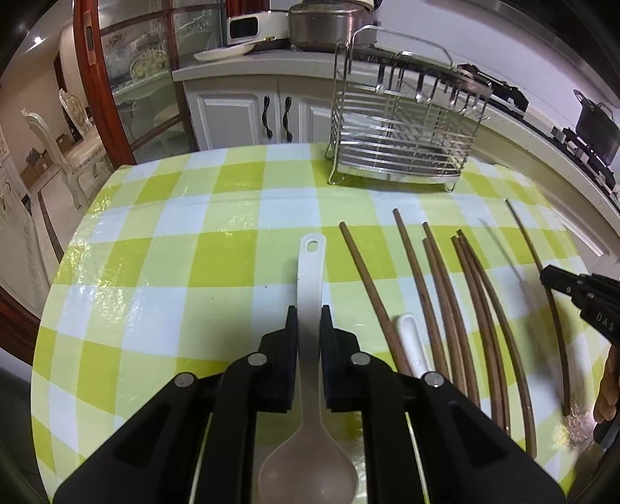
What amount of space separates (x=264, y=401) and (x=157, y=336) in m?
0.132

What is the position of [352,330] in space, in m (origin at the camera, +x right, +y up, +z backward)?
(0.030, -0.051, -0.157)

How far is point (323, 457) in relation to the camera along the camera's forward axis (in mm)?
91

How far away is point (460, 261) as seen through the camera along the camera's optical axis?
0.193 metres

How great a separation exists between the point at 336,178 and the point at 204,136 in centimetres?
69.8

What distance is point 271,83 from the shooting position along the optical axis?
0.470m

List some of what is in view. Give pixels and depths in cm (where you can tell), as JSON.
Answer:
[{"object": "long white spoon", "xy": [310, 264], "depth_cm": 10.3}, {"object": "small white spoon", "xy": [412, 341], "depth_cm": 14.5}, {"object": "wood-framed glass door", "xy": [127, 78]}, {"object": "checked tablecloth", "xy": [173, 252], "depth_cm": 19.3}, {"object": "dark pot", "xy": [597, 124]}, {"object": "wire utensil rack", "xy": [403, 147]}]

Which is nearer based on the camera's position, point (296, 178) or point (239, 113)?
point (296, 178)

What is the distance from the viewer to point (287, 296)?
6.76 inches

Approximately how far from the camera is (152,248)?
0.194 metres

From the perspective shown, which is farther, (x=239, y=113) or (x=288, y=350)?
(x=239, y=113)

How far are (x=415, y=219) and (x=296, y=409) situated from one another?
20.0 centimetres

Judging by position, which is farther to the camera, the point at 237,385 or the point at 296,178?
the point at 296,178

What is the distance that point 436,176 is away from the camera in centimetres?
22.1

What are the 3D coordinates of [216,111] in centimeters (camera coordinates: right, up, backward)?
(-29.0, 44.9, -60.6)

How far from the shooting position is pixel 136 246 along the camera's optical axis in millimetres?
195

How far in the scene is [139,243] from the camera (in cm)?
19.8

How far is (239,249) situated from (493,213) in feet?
0.999
